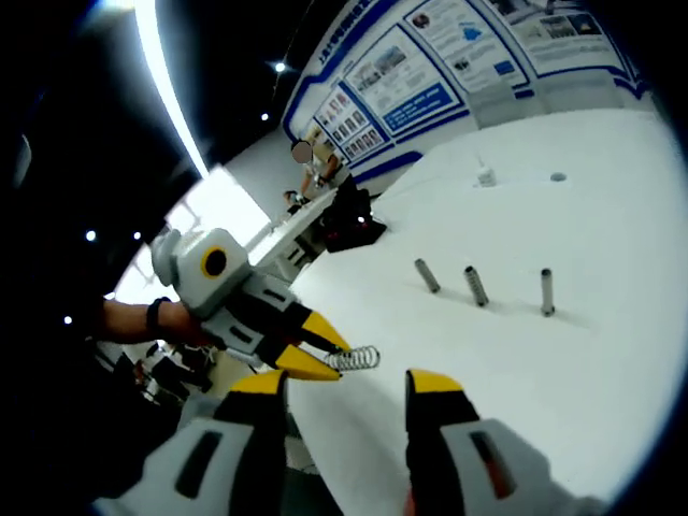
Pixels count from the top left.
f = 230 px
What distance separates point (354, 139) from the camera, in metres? The depth is 3.047 metres.
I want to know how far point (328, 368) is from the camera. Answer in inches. Its depth is about 6.1 inches.
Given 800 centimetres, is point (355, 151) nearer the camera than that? Yes
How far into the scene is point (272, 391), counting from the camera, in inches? About 3.2 inches from the camera.
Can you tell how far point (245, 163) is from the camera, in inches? Approximately 154.6 inches.
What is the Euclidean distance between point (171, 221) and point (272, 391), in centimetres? Best guess: 488.5 centimetres.
